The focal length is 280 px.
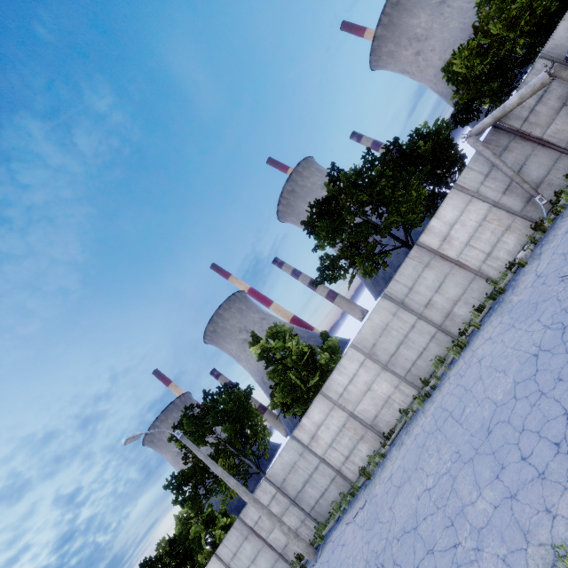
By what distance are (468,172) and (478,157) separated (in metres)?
0.74

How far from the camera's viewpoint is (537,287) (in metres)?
9.28

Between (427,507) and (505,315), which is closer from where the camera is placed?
(427,507)

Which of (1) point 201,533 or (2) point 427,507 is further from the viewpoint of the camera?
(1) point 201,533

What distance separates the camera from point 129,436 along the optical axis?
44.5 feet

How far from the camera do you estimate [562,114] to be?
11.5 metres

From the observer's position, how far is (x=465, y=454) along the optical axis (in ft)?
25.2

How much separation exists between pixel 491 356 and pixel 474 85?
14.9 meters

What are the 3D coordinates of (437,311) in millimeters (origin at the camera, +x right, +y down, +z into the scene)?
(7008, 1280, 13000)

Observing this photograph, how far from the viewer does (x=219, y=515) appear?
23.8 m

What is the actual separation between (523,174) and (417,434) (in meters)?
11.6

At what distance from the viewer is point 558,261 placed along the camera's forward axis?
902 centimetres

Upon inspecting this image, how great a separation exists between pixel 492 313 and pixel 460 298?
1675 millimetres

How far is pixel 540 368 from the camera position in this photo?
699cm

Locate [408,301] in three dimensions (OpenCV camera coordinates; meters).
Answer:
(5.88, 0.82, 13.40)

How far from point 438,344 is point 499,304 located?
3.02m

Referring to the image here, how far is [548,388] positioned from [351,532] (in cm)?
956

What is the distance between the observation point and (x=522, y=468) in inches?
230

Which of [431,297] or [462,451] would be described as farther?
[431,297]

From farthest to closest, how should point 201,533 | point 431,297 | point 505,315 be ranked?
point 201,533 → point 431,297 → point 505,315

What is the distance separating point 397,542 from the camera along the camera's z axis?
819 cm

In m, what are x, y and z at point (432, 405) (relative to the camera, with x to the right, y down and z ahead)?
(5.88, 4.79, 11.23)

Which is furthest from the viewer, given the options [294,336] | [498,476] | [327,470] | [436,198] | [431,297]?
[436,198]
